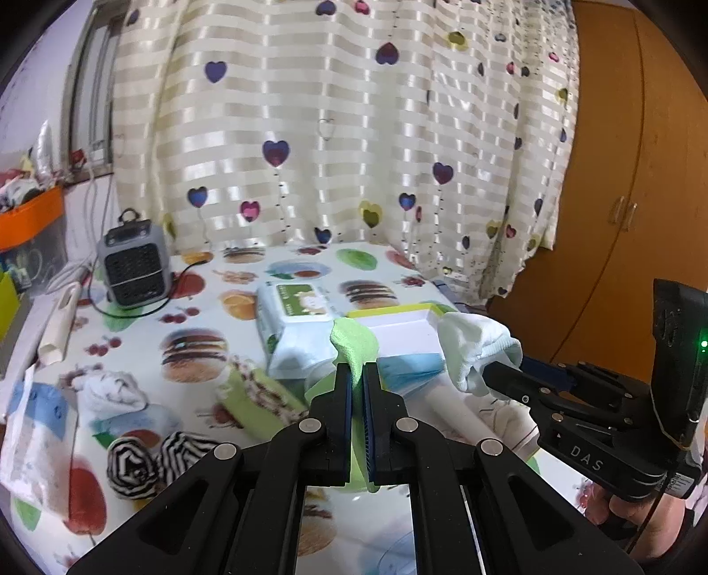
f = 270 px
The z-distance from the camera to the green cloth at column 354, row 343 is twelve centimetres.
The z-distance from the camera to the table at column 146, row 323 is thirty-two centimetres.
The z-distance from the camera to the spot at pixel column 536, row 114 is fifty-seven centimetres.
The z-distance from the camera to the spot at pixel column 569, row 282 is seventy-five centimetres.
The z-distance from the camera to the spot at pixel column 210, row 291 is forty-two centimetres.
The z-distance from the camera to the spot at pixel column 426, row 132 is sixty centimetres.
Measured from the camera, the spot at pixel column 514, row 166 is seventy-three centimetres away.
